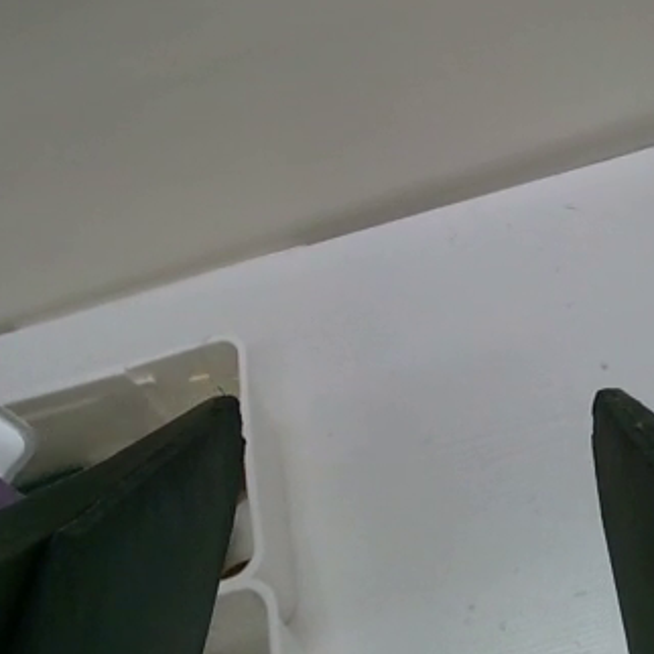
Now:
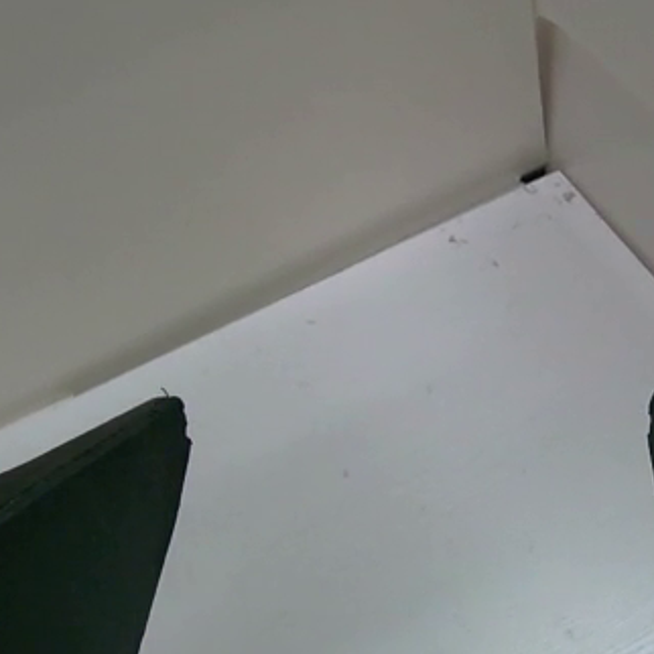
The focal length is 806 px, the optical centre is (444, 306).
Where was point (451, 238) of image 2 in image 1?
out of view
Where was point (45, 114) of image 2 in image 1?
out of view
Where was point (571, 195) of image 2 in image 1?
out of view
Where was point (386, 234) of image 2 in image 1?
out of view
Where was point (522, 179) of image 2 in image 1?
out of view
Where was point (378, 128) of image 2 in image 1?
out of view
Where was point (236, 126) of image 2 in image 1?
out of view
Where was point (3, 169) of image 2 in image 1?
out of view
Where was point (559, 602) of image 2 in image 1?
out of view
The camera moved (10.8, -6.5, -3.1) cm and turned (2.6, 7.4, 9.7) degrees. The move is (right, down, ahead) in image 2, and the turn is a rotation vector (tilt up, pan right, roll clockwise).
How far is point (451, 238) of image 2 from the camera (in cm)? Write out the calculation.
In image 1: out of view, so can't triangulate
Estimated depth ≈ 65.2 cm
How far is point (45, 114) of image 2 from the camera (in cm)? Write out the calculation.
In image 1: out of view, so can't triangulate
Estimated depth ≈ 46.9 cm
